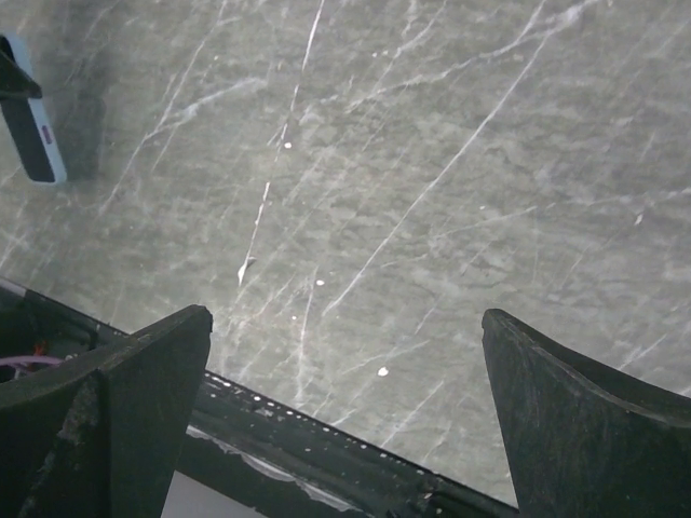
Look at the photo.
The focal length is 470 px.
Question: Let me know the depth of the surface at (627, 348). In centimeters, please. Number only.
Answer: 39.0

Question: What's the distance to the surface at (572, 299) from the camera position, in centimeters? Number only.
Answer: 40.2

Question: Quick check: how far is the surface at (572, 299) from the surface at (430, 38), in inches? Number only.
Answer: 10.7

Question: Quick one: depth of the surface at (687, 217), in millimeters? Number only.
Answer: 374

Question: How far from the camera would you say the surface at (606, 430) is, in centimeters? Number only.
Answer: 7.2

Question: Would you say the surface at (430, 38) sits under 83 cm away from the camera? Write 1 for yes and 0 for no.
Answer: 1

